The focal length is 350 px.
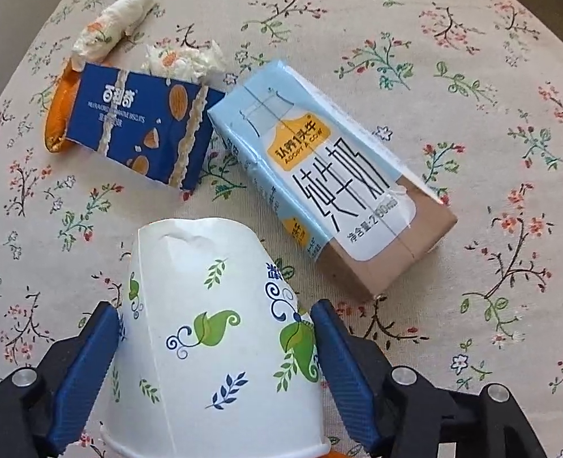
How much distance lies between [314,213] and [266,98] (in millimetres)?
64

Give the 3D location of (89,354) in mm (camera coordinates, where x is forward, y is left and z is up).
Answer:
(79, 50, -35)

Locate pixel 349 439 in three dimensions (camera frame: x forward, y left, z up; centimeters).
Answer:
(13.6, -3.5, -9.4)

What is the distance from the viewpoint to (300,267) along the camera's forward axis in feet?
0.542

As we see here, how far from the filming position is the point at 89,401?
0.245 feet

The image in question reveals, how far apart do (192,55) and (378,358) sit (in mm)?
189

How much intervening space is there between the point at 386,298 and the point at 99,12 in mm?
349

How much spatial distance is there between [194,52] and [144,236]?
5.34 inches

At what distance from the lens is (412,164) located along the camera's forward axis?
174 millimetres

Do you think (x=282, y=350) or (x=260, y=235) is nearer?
(x=282, y=350)

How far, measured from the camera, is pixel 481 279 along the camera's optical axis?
0.150 meters

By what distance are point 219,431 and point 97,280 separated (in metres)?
0.129

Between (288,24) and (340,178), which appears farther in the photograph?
(288,24)

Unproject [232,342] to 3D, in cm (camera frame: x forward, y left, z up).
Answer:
(9.5, 1.3, -3.2)

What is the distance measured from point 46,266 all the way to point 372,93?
22.8 centimetres

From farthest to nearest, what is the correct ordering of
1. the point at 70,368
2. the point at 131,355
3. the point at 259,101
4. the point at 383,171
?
the point at 259,101
the point at 383,171
the point at 131,355
the point at 70,368

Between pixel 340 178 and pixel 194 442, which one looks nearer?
pixel 194 442

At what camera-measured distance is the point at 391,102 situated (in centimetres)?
18.7

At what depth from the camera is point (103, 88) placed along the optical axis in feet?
0.590

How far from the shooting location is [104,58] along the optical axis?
22.4cm

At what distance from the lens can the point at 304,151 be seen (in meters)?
0.150

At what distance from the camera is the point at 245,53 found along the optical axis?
0.683ft

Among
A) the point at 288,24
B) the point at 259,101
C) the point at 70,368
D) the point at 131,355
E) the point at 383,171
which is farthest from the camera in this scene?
the point at 288,24
